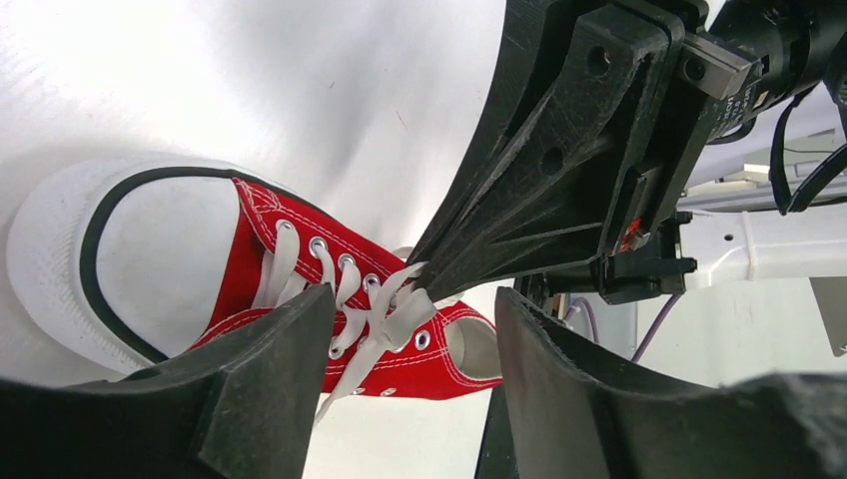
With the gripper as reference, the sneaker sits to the left.
